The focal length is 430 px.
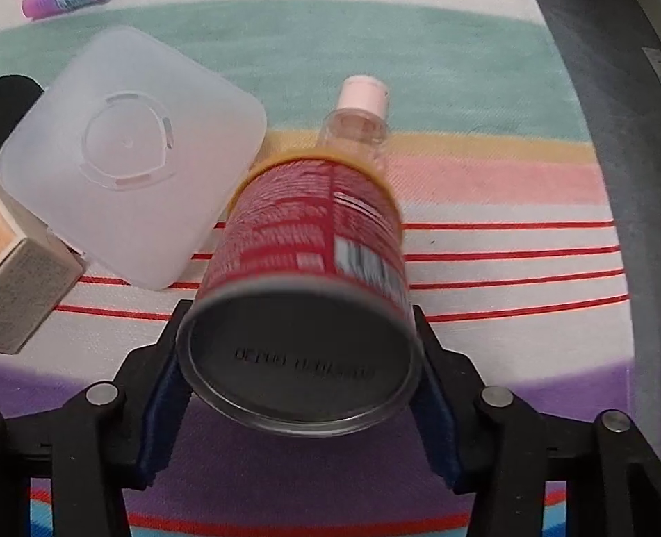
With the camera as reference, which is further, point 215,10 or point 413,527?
point 215,10

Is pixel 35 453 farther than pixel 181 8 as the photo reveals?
No

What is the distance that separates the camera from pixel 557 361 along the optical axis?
0.159m

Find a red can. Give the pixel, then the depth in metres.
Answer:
[314,244], 0.088 metres

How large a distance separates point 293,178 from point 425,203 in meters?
0.078

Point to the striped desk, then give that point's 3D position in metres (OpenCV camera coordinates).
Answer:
(502, 251), at (0.071, -0.005, 0.169)

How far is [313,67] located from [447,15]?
0.289ft

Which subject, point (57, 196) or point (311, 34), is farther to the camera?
point (311, 34)

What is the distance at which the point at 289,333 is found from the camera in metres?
0.088

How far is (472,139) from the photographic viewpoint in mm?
181

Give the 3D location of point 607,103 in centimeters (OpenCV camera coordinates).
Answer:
(63.7, -33.9, 76.6)

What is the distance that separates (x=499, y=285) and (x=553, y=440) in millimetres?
97

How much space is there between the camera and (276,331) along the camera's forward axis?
3.44 inches

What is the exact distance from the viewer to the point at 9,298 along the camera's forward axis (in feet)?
0.385

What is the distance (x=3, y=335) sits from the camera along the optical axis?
12.5 centimetres

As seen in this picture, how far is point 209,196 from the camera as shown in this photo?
0.451 ft

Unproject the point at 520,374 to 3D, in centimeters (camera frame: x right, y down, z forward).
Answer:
(7.6, 4.4, 15.7)

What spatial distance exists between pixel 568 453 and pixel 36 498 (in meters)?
0.182

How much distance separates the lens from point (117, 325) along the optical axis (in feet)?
0.487
